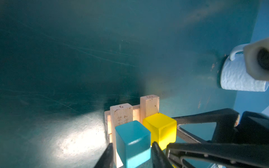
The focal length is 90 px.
Query: In the wrist camera, up or down from the end effector centerline, how far is the pale mug near column 238, row 76?
Result: Up 0.5 inches.
Query: Horizontal and vertical move so the jaws point at the yellow cube near column 159, row 127?
Result: Right 1.3 inches / up 0.2 inches.
Query: How far ahead of the fingertips, along the gripper's axis, is the yellow cube near column 159, row 127?
Result: 0.7 inches.
Query: Along the direction of approach, how far does the pale mug near column 238, row 76 lie ahead of the tips?
Result: 7.1 inches.
Query: For alignment with the teal cube near column 133, row 139, how should the TCP move across and up or down in its own frame?
Result: Right 0.1 inches / up 0.4 inches.
Query: How far left or right of the fingertips is the pale mug near column 238, row 76?
Result: Right 11.3 inches.
